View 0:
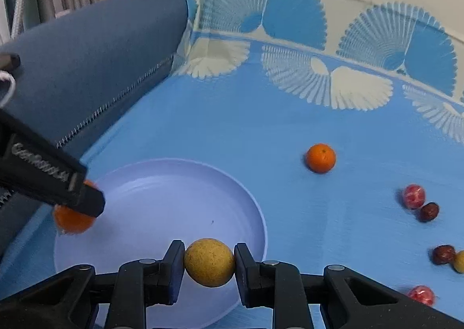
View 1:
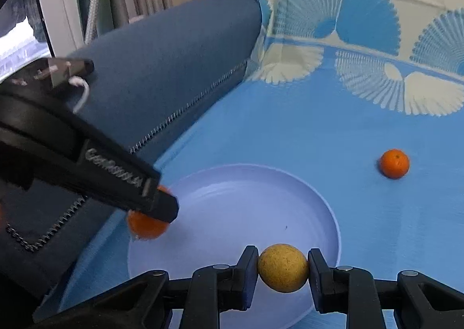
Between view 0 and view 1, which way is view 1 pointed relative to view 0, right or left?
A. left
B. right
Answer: A.
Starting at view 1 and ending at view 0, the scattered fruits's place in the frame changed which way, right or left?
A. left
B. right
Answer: A.
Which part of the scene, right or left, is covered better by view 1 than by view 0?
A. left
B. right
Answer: A.
